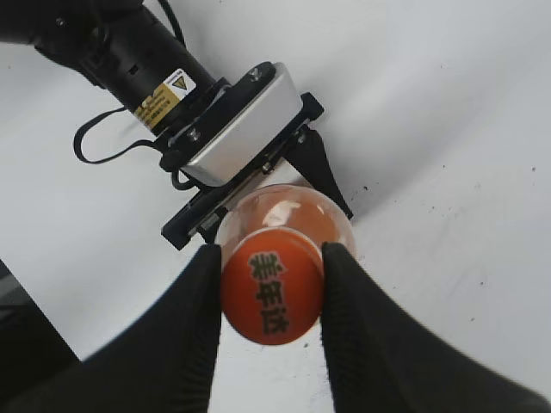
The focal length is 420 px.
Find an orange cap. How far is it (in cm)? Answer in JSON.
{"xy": [272, 277], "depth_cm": 11.0}
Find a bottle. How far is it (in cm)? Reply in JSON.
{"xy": [270, 238], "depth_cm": 11.2}
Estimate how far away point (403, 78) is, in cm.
34.3
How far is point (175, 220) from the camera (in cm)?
29.5
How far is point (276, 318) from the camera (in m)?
0.110
